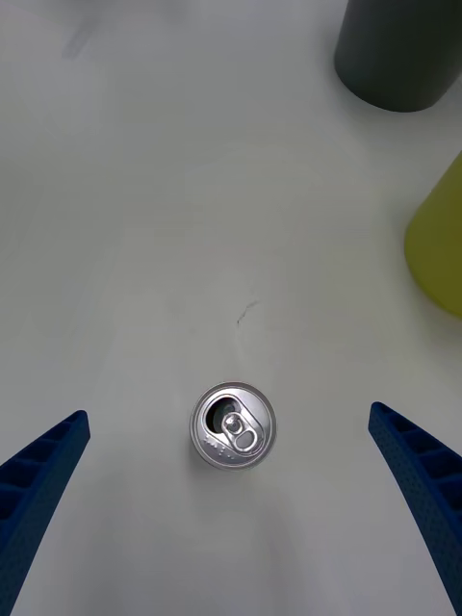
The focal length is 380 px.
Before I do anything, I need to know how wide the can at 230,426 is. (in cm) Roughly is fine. 5 cm, roughly.
